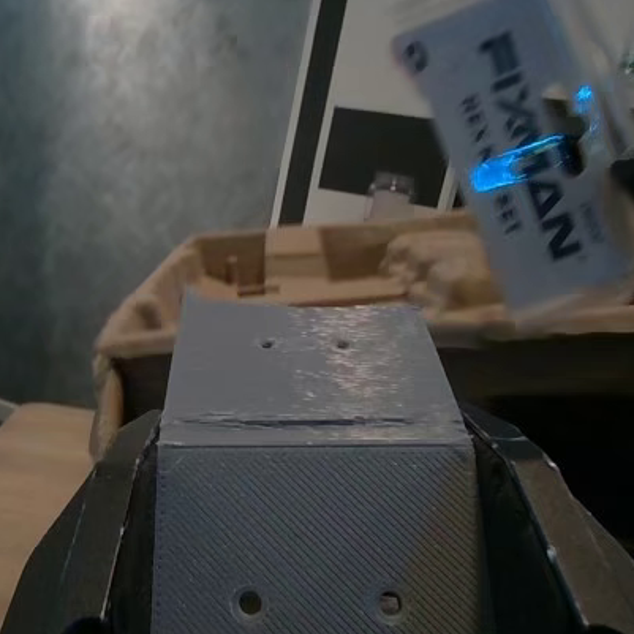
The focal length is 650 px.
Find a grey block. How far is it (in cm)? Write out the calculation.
Position in the image: (317, 483)
Edge pixels: (157, 510), (477, 509)
Apparent span = √((477 - 157)² + (510 - 509)²) = 320 px
Actual span ≈ 4.3 cm
Depth = focal length × actual span / apparent span = 650 × 4.3 / 320 = 8.7 cm
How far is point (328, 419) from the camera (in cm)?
9.4
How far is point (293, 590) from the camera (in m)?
0.083
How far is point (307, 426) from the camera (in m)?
0.093
